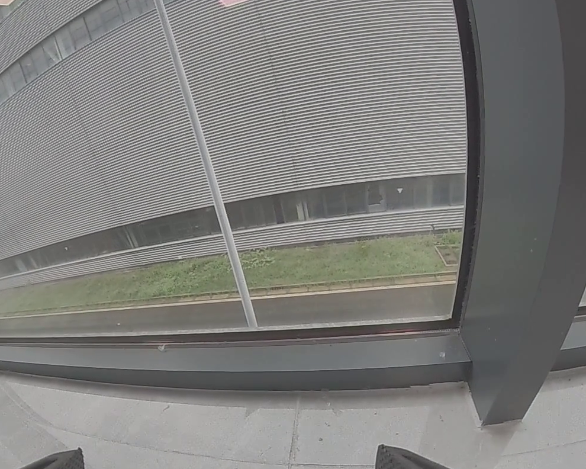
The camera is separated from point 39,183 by 433 mm.
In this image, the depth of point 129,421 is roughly 401 mm.
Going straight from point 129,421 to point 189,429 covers 118 mm.
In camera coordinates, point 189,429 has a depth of 389 mm.
